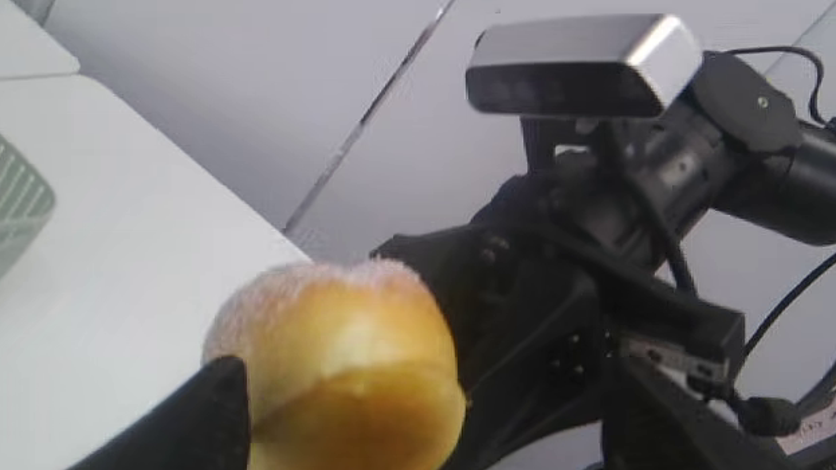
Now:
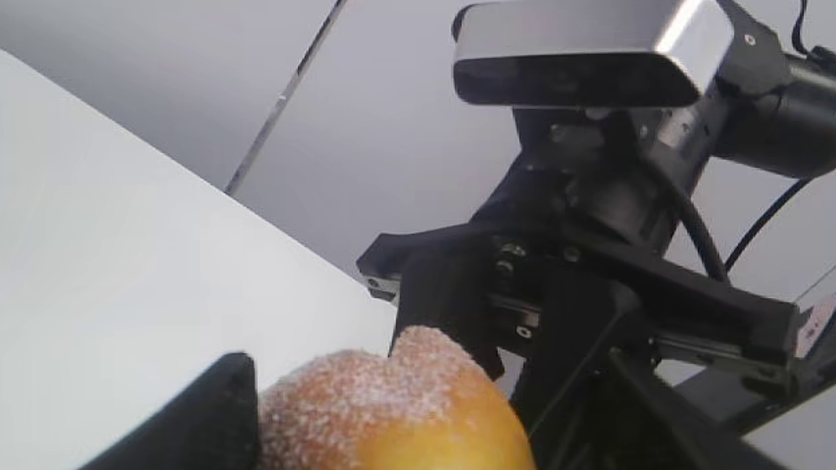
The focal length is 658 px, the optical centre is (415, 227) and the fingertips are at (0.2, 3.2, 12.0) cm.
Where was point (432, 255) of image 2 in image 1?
[428, 245]
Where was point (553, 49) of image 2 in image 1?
[544, 57]
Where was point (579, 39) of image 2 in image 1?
[564, 50]
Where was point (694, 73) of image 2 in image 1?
[657, 85]
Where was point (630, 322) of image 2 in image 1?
[583, 308]
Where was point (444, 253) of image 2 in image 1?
[438, 243]
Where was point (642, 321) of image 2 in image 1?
[598, 312]
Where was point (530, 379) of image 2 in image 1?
[488, 346]
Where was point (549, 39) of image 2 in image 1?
[542, 51]
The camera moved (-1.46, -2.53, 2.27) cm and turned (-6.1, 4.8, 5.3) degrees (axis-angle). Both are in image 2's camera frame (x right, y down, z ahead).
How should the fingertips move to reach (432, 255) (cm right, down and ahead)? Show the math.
Same point in image 1: (428, 245)
Lens distortion: small
With the camera's turn undone = (428, 245) rotated by (6.1, -4.8, -5.3) degrees = (371, 176)
Shift in y = 176 - 255 = -79 px
Pixels from centre = 176 - 227 = -51 px
Depth = (focal length × move down - pixels from centre × move ahead) / shift = (658 × (-2.53) - (-51) × 2.27) / (-79) = (-1664.74 - (-115.77)) / (-79) = -1548.97 / (-79) = 19.6 cm
Right of the camera = (x - centre x) × depth / focal length = (432 - 415) × 19.6 / 658 = 0.5 cm
Down from the camera = (y - centre y) × depth / focal length = (255 - 227) × 19.6 / 658 = 0.8 cm
Offset = (right, down, depth) - fingertips = (0.5, 0.8, 19.6) - (0.2, 3.2, 12.0) = (0.3, -2.4, 7.6) cm
Would the fingertips close on that exact spot? no
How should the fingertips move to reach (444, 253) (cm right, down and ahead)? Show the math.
Same point in image 1: (438, 243)
Lens distortion: small
With the camera's turn undone = (438, 243) rotated by (6.1, -4.8, -5.3) degrees = (381, 173)
Shift in y = 173 - 253 = -80 px
Pixels from centre = 173 - 227 = -54 px
Depth = (focal length × move down - pixels from centre × move ahead) / shift = (658 × (-2.53) - (-54) × 2.27) / (-80) = (-1664.74 - (-122.58)) / (-80) = -1542.16 / (-80) = 19.3 cm
Right of the camera = (x - centre x) × depth / focal length = (444 - 415) × 19.3 / 658 = 0.9 cm
Down from the camera = (y - centre y) × depth / focal length = (253 - 227) × 19.3 / 658 = 0.8 cm
Offset = (right, down, depth) - fingertips = (0.9, 0.8, 19.3) - (0.2, 3.2, 12.0) = (0.7, -2.4, 7.3) cm
Would the fingertips close on that exact spot? no
